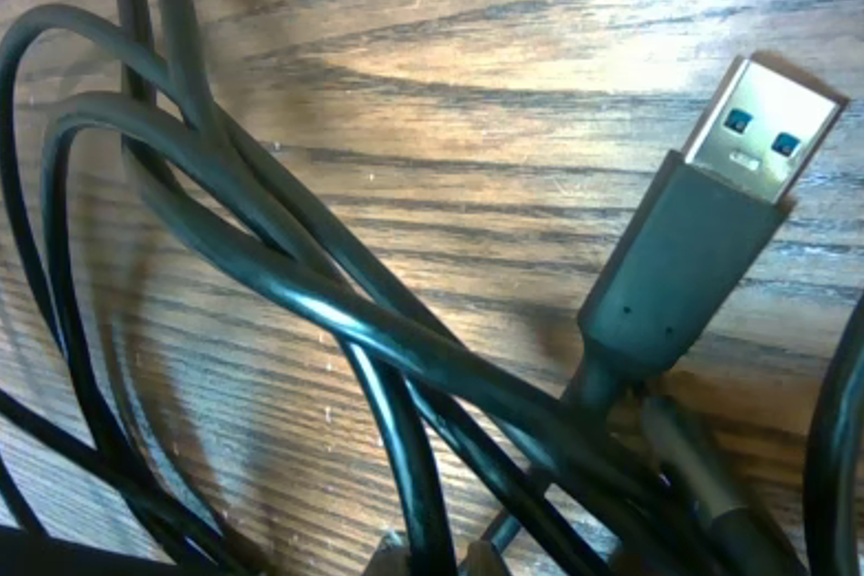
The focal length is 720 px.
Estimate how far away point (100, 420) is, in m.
0.176
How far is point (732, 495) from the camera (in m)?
0.086
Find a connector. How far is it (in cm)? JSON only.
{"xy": [713, 208], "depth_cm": 8.8}
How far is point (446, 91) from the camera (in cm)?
10.8
